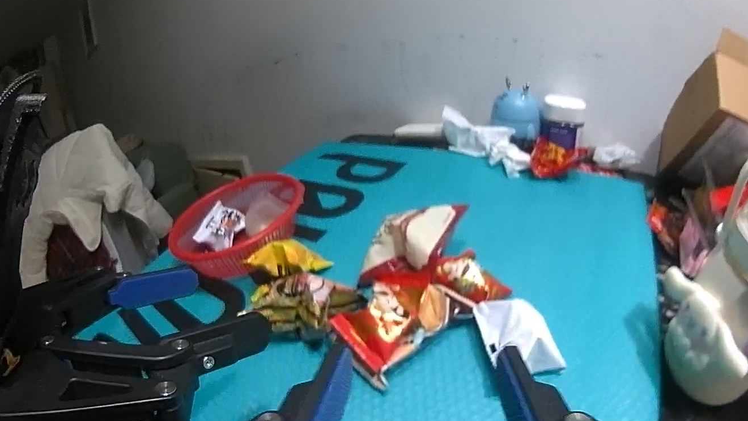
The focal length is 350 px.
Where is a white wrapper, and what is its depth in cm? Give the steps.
Location: (525, 334)
Edges: (487, 353), (546, 324)
Size in pixels = sqrt((546 - 487)^2 + (353 - 324)^2) = 66 px
Real size: about 4.7 cm
Depth = focal length * real size / size in pixels = 350 * 4.7 / 66 = 24.9 cm
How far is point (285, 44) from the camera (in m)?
0.65
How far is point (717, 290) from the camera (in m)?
0.17
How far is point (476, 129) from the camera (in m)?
0.52
